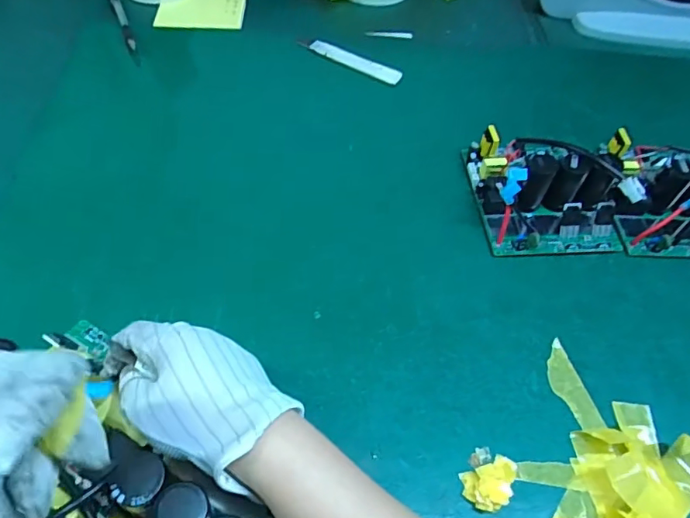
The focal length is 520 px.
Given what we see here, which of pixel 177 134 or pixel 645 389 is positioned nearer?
pixel 645 389

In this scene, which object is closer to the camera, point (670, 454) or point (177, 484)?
point (177, 484)

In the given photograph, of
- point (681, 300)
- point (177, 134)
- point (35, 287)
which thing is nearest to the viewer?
point (35, 287)

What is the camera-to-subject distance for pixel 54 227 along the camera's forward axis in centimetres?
44.9

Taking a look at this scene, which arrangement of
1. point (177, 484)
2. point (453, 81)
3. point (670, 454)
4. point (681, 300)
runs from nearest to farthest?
point (177, 484), point (670, 454), point (681, 300), point (453, 81)

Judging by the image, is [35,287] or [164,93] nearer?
[35,287]

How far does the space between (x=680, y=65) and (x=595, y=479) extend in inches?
23.72

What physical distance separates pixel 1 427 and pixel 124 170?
0.357 meters

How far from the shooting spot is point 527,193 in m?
0.477

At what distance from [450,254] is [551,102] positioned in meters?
0.297

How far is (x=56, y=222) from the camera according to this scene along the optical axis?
0.454 metres

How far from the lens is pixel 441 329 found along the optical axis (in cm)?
42.1

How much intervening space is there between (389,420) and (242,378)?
12.3cm

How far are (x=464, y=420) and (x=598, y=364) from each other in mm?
122

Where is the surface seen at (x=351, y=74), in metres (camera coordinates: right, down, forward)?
(0.008, -0.220, 0.615)

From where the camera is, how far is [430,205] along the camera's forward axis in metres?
0.503

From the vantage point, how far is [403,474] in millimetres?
348

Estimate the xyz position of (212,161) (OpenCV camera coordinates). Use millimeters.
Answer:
(-138, -102, 540)

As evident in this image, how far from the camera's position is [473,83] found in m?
0.638

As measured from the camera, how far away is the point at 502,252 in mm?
462

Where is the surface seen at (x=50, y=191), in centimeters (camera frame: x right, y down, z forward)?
(-27.1, -6.2, 47.6)

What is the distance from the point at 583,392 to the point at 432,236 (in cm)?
17.9

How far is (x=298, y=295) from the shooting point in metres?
0.431
